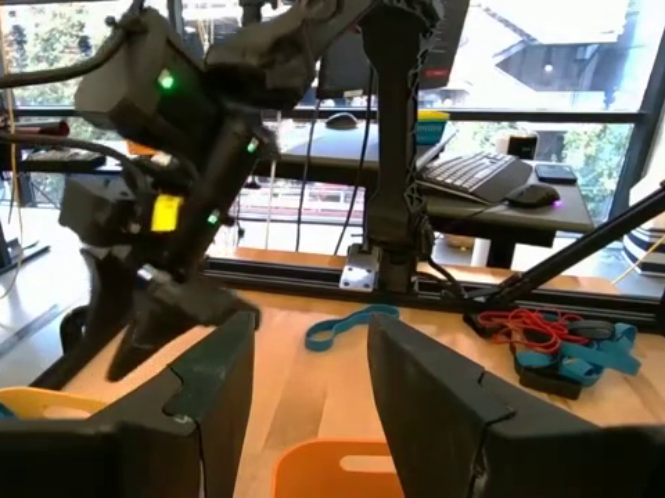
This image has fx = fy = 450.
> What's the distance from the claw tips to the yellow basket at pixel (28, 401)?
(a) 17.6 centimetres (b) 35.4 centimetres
(b) 35.4 centimetres
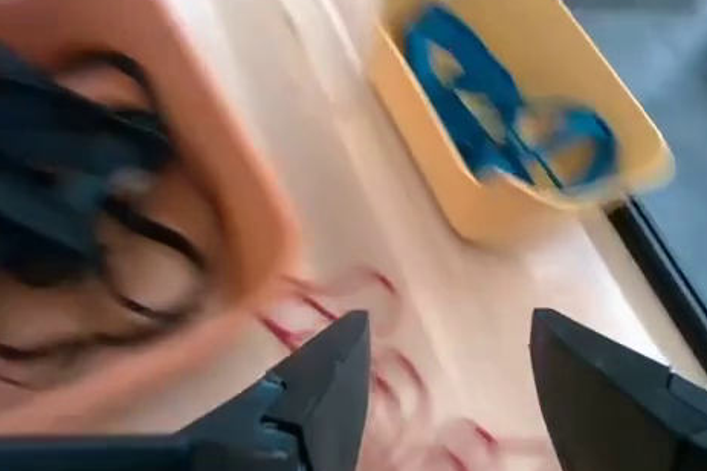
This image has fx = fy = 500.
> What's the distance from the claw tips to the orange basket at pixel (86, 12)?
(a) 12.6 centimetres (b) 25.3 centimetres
(b) 25.3 centimetres
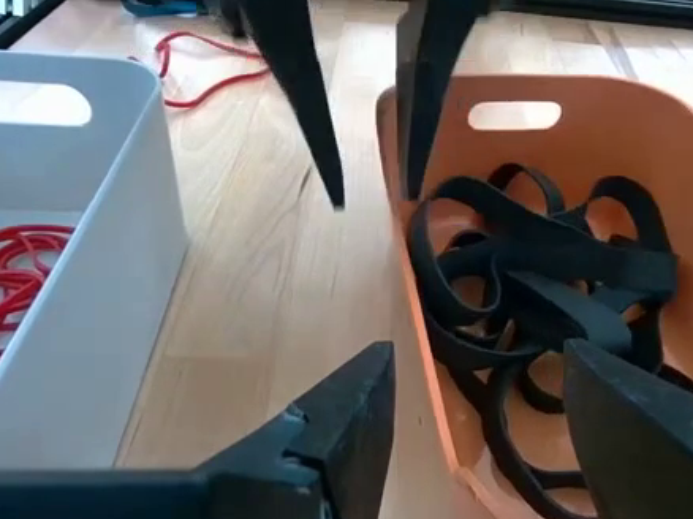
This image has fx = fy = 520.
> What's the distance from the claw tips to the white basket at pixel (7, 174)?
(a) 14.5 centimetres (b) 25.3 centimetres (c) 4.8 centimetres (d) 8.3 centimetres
(b) 25.3 centimetres
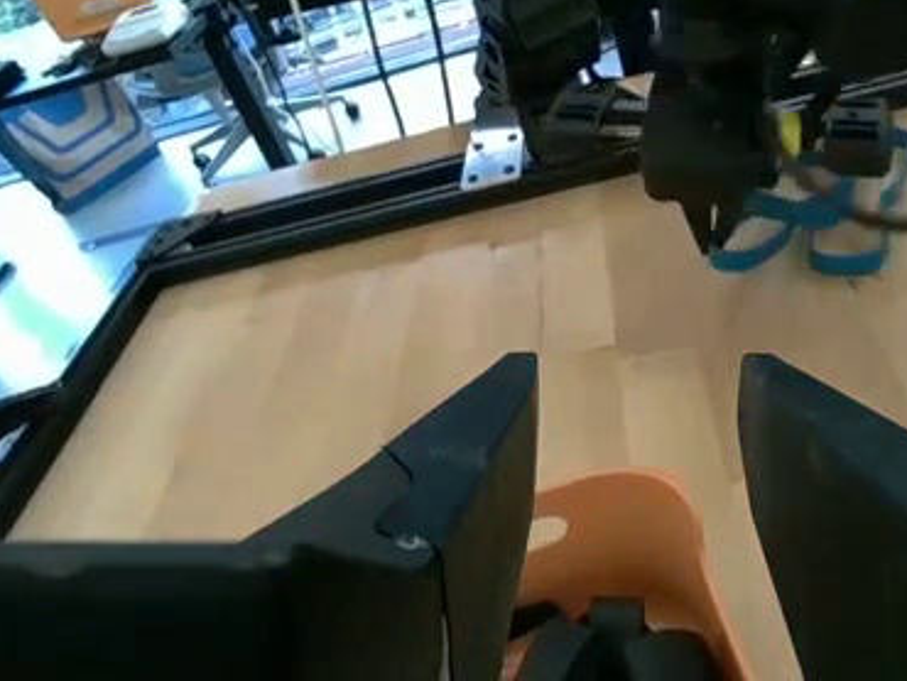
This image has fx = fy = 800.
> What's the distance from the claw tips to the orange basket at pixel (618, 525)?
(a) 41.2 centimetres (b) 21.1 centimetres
(b) 21.1 centimetres
